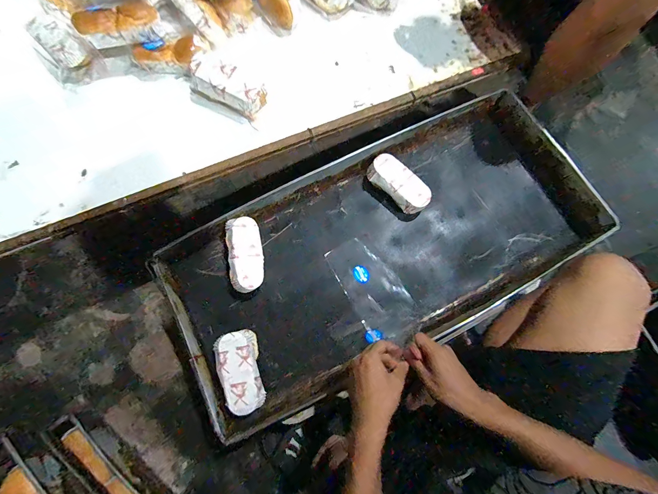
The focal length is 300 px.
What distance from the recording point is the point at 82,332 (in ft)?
2.435

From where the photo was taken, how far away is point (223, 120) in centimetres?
57.4

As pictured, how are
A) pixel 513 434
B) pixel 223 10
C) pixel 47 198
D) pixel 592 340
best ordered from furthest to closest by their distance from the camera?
pixel 223 10
pixel 47 198
pixel 592 340
pixel 513 434

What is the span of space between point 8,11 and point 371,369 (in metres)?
1.056

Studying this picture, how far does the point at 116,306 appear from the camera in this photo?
75.0 cm

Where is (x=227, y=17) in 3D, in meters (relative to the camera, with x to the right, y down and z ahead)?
(-0.197, -0.448, 0.590)

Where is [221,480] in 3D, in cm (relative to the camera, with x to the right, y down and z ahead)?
(-24.2, 52.5, 68.1)

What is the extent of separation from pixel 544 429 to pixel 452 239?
1.210ft

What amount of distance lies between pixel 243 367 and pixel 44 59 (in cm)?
72.7

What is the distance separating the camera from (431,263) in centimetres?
62.8

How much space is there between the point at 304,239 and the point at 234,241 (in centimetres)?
14.4

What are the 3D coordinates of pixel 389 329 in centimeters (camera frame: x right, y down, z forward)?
(11.7, 16.0, 58.8)

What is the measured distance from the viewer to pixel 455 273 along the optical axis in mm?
623

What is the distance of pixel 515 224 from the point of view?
654 mm

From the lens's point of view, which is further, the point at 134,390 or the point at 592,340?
the point at 134,390

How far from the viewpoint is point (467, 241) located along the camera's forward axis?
0.642m

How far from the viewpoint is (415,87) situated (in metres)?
0.603

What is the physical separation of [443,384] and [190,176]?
50.8 centimetres

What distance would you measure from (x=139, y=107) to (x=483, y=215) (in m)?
0.735

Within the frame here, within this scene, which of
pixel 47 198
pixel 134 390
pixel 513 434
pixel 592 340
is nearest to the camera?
pixel 513 434

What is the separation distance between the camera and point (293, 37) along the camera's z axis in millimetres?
631

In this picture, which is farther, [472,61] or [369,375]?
[472,61]

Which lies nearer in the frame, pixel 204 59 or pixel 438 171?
pixel 204 59
